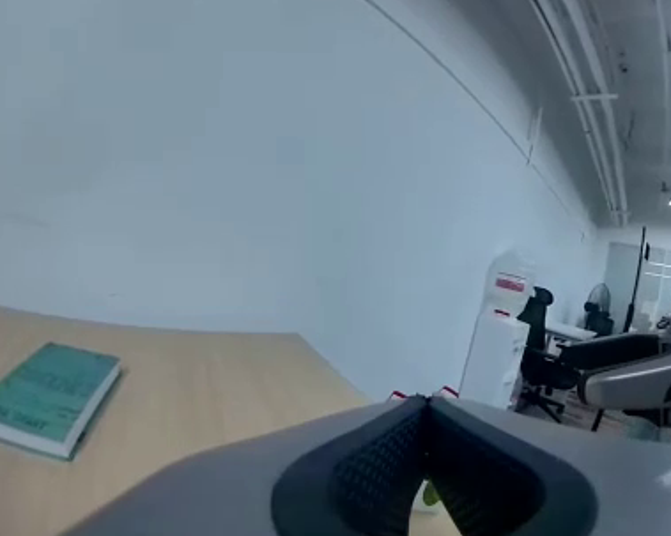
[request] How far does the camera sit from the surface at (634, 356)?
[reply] 14 cm.
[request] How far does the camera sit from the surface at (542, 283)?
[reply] 209 cm.
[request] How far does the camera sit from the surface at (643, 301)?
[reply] 228 cm.
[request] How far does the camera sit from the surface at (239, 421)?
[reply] 43 cm.
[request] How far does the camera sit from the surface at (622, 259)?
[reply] 273 cm.
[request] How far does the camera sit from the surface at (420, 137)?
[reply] 109 cm.
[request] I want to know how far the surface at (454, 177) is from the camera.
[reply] 124 cm.
